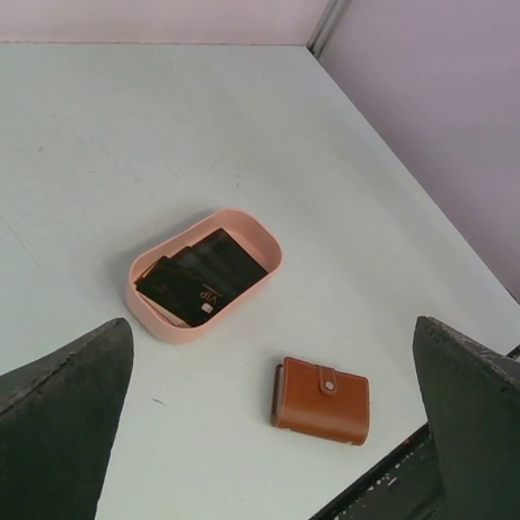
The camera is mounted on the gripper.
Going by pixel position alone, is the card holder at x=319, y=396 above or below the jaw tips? Below.
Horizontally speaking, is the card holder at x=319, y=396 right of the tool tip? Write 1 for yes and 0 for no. 1
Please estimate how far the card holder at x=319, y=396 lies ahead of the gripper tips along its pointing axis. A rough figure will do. 14 centimeters.
